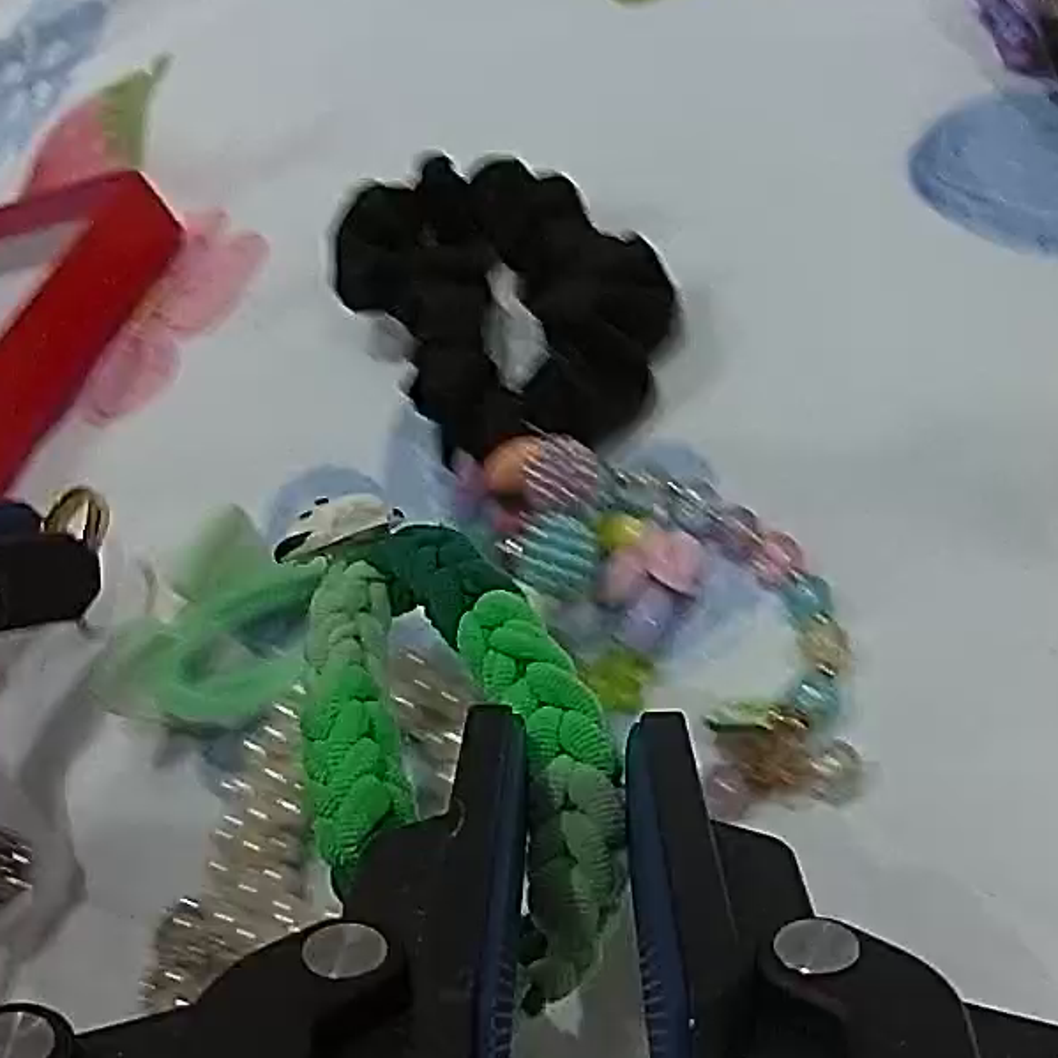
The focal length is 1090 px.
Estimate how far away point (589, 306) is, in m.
0.20
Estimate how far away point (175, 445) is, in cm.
26.0
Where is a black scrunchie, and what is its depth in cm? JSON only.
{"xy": [417, 255], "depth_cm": 23.0}
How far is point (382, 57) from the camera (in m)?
0.33
